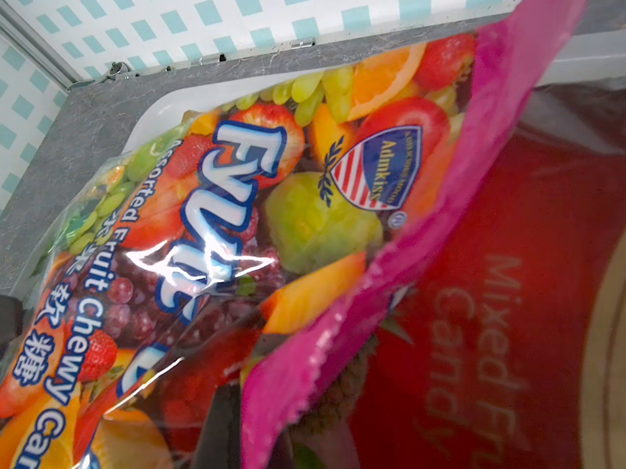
### Depth estimate for the spot at pixel <346, 165>, please.
4.7 inches

### If I'm looking through this camera, how far away is the spot at pixel <286, 162>?
5.0 inches

### Could you work out the distance between the spot at pixel <242, 444> and the spot at pixel <27, 34>?
28.2 inches

### Say whether the spot at pixel <135, 283> is located less than 2 inches from the camera that shot this.
no

### Tell me if the spot at pixel <200, 149> is nearer to the camera than 9 inches.
yes

### How far is the spot at pixel <258, 115> from me, looking through this camera?
5.5 inches

### Now find how far the spot at pixel <258, 115> is from the spot at pixel <135, 283>.
3.2 inches

### Estimate the camera's range to the spot at pixel <242, 444>.
2.8 inches

